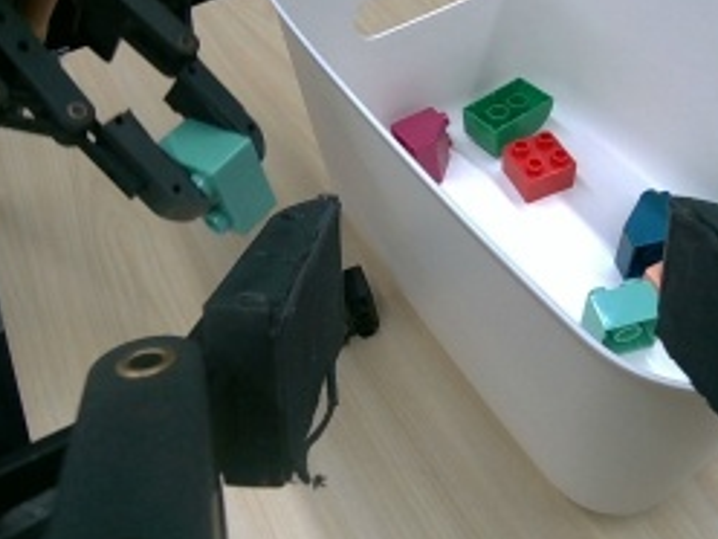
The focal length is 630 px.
Question: If a marble started at the green block seen at [505, 117] and rolled straight toward the left edge of the photo, would it cross the photo's centre line?
Answer: yes

Question: If I pad the canvas so the green block seen at [505, 117] ends up centred, which side needs no padding, left or right?
Answer: left

